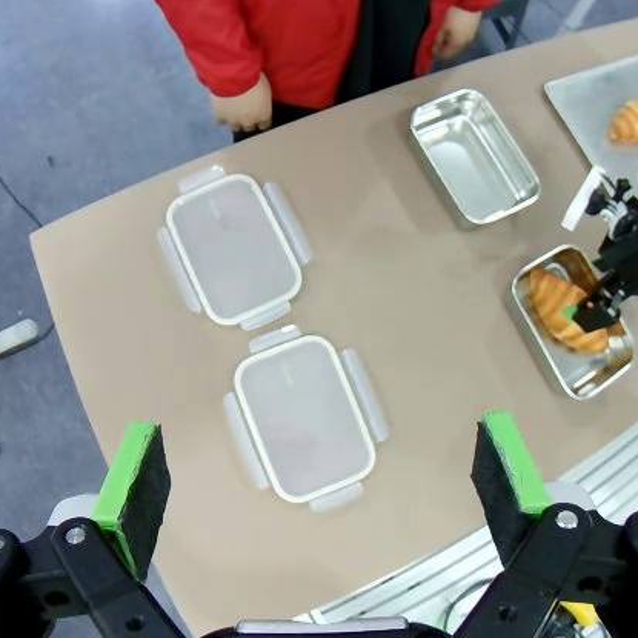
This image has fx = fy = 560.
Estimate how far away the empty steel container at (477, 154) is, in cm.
78.1
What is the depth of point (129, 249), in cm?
70.3
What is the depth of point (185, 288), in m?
0.691
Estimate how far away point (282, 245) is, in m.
0.714
